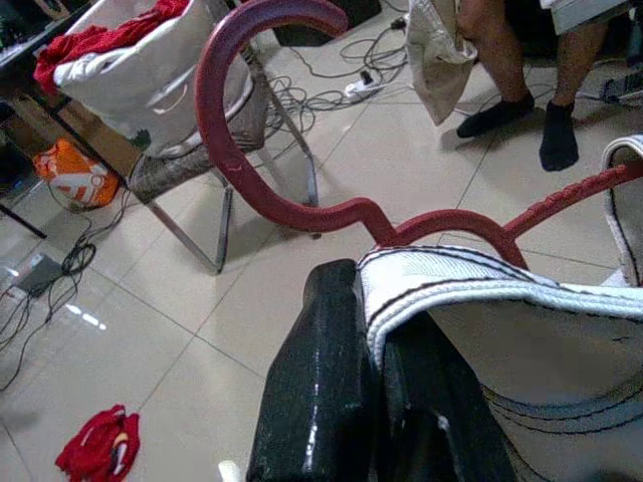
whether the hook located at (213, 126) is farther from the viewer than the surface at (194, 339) No
